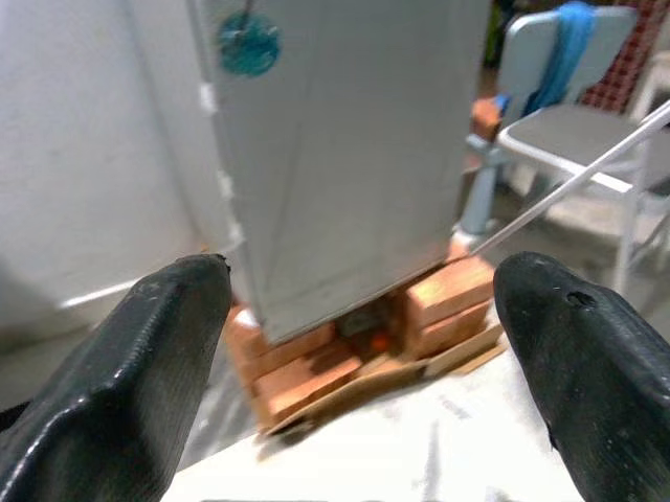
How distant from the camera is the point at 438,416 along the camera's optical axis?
873mm

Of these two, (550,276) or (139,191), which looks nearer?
(550,276)

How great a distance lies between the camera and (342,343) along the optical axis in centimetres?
94.0

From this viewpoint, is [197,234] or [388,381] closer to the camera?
[388,381]

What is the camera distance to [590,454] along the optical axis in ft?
0.225

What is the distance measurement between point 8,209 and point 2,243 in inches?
3.03

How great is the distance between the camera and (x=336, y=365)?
0.896 m

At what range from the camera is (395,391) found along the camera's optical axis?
91.7 centimetres

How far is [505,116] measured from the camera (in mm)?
1161

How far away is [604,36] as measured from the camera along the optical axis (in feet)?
3.434

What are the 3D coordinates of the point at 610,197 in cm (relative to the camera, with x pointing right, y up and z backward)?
(54.8, 10.8, -85.5)

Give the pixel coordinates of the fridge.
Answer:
(345, 157)

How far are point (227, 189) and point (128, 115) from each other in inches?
17.96

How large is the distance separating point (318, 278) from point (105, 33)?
0.623 m

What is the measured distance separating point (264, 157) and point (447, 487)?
0.663 meters

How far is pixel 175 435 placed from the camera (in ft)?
0.235

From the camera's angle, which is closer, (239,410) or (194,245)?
(239,410)

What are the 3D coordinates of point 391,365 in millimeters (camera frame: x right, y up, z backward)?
(117, -258, -958)
